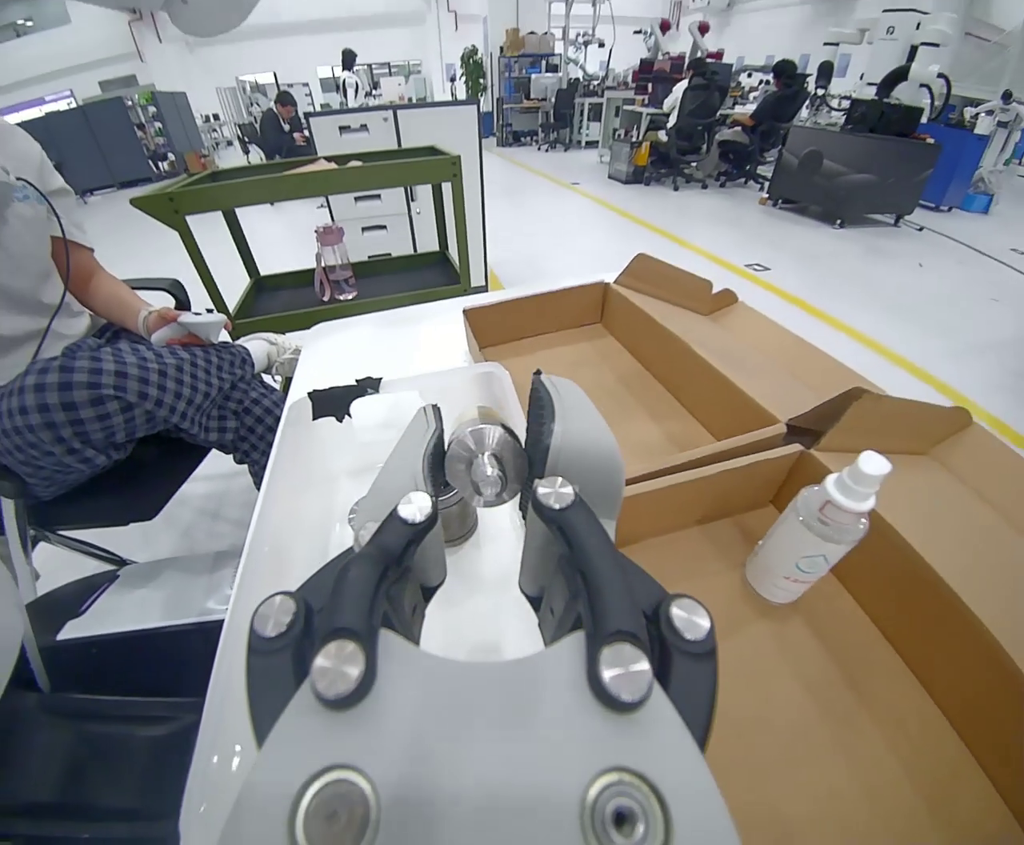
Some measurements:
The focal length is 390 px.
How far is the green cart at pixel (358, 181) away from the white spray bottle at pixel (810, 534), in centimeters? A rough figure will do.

Roughly 99 cm in a straight line.

